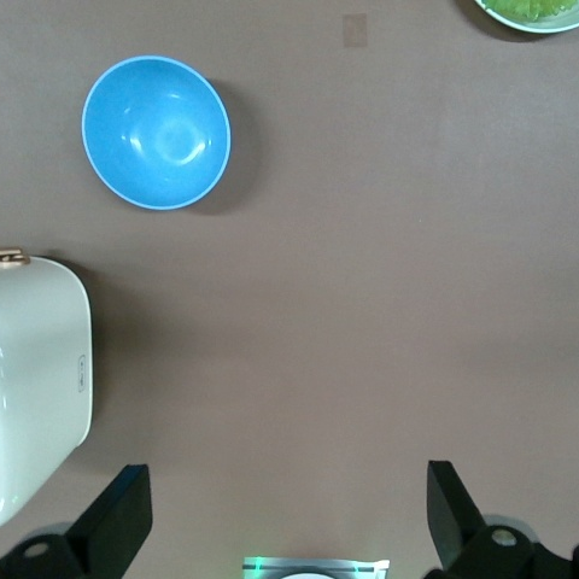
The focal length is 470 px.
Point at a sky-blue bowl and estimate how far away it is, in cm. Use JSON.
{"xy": [155, 120], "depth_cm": 46.0}
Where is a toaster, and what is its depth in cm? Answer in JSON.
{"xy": [10, 310], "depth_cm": 38.9}
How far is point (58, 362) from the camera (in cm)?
44.9
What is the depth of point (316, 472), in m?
0.583
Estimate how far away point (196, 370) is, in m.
0.543
